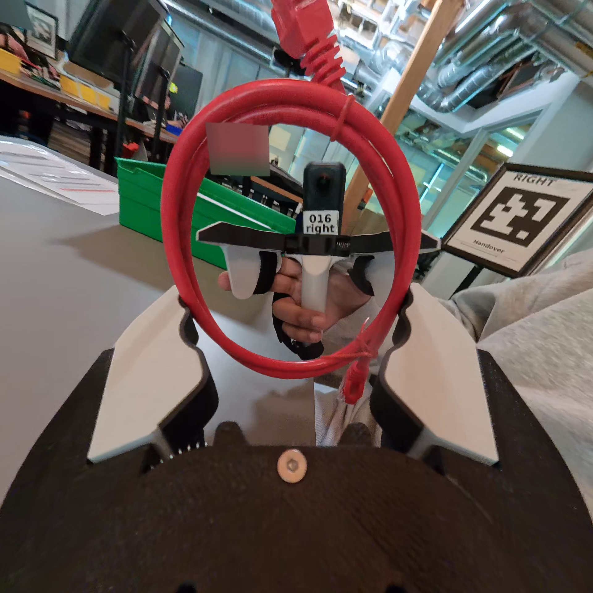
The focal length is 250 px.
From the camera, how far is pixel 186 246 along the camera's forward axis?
0.102 meters

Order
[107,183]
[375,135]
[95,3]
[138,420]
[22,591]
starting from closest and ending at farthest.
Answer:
[22,591]
[138,420]
[375,135]
[107,183]
[95,3]

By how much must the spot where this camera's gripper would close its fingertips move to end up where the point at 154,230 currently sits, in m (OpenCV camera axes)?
(-0.237, -0.102, 0.273)

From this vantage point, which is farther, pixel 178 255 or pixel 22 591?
pixel 178 255

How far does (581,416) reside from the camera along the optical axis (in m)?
0.186

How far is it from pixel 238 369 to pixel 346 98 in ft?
0.771

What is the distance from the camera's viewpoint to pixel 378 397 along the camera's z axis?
7.3cm

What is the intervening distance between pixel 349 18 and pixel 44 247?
5190 millimetres

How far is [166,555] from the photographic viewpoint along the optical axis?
0.129 feet

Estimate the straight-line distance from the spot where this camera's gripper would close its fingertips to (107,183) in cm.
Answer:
65.4

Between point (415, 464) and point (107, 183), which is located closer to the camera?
point (415, 464)

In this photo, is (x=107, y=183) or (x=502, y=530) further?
(x=107, y=183)

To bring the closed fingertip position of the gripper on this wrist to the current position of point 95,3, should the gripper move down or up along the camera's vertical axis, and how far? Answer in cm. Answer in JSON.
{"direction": "up", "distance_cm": 82.6}

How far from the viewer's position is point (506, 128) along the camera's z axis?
9.669ft

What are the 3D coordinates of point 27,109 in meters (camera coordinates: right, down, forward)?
(-1.849, -1.290, 1.713)

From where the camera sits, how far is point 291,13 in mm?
71

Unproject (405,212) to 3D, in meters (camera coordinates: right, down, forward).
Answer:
(0.041, -0.032, 0.094)

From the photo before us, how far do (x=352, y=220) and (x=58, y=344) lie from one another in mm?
3561

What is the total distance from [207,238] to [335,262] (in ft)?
0.439

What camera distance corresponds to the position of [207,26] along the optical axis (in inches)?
195.20

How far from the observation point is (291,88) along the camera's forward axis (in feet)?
0.246

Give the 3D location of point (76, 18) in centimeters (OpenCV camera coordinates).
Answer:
(-421.8, -531.7, 476.2)

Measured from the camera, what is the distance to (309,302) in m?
0.236

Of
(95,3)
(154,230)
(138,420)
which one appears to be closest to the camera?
(138,420)

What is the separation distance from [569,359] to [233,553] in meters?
0.315

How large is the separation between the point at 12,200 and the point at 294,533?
0.530m

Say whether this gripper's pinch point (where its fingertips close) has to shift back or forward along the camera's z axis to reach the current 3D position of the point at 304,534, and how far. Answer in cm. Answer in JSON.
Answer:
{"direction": "back", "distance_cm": 10.3}
